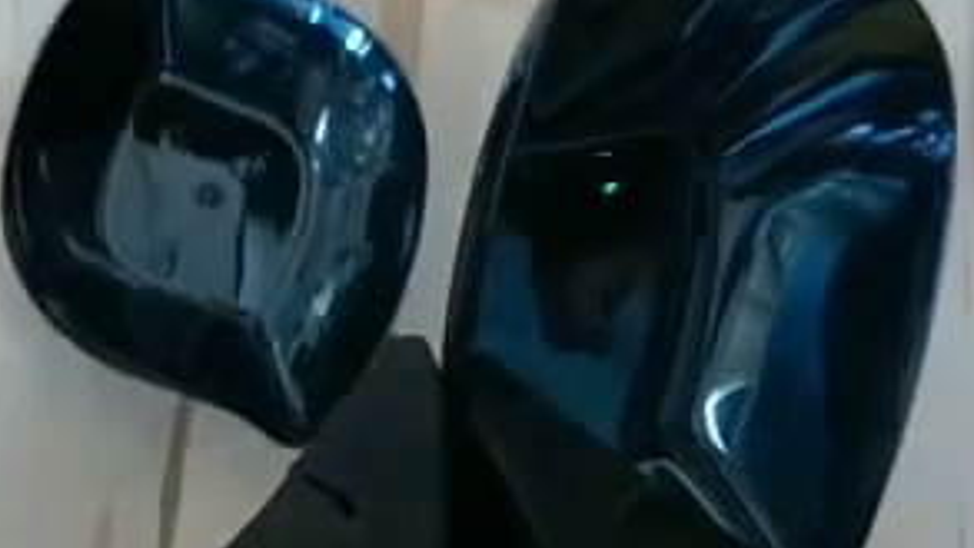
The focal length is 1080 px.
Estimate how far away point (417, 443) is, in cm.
8.1
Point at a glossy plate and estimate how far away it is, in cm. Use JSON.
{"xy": [713, 190], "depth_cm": 12.2}
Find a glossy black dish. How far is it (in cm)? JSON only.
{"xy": [217, 157], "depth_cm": 22.2}
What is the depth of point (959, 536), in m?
0.284
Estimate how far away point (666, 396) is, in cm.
12.1
